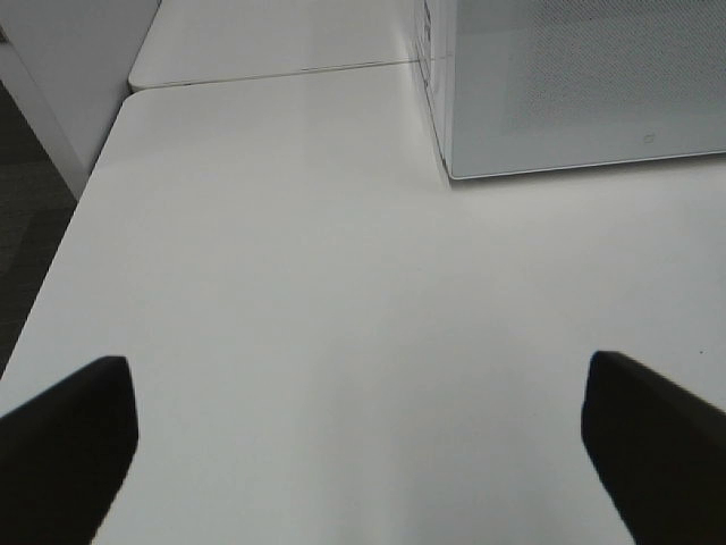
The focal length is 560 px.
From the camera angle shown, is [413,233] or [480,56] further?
[413,233]

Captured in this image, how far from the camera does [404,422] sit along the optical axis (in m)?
0.377

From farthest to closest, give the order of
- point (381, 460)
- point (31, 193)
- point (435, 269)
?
point (31, 193), point (435, 269), point (381, 460)

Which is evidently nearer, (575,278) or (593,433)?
(593,433)

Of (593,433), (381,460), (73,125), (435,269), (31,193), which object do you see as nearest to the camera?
(593,433)

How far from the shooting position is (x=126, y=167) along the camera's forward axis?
59.0 cm

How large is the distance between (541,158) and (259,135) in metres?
0.294

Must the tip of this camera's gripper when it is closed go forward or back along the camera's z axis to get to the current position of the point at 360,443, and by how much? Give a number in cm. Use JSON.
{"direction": "forward", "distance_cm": 24.9}

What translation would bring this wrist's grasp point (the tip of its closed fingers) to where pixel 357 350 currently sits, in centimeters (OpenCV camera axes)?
(-0.2, 4.5, 29.7)

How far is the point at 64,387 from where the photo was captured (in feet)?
0.329

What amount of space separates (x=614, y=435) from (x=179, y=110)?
632 mm

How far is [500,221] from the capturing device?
0.490 metres

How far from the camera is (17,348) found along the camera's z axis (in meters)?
0.447

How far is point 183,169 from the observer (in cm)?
58.0

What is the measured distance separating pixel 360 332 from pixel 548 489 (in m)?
0.165

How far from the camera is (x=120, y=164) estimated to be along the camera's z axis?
1.954 ft

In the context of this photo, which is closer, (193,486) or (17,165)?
(193,486)

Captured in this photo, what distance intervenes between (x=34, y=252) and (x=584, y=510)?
1577mm

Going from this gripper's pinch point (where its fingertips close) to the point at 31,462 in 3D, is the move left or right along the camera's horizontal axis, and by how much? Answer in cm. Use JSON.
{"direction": "left", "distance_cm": 4.9}

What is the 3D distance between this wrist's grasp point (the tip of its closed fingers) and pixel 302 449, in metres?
0.273

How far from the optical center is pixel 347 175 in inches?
21.71

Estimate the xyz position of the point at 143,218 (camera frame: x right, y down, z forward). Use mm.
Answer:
(-207, -28, 536)

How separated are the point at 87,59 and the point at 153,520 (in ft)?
1.616

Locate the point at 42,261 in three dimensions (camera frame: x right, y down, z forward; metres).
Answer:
(-0.847, 0.037, 1.504)

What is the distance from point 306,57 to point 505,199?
0.342m

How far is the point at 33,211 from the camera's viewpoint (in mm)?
1640

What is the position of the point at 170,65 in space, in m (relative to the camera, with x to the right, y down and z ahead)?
(-0.243, -0.233, 0.722)
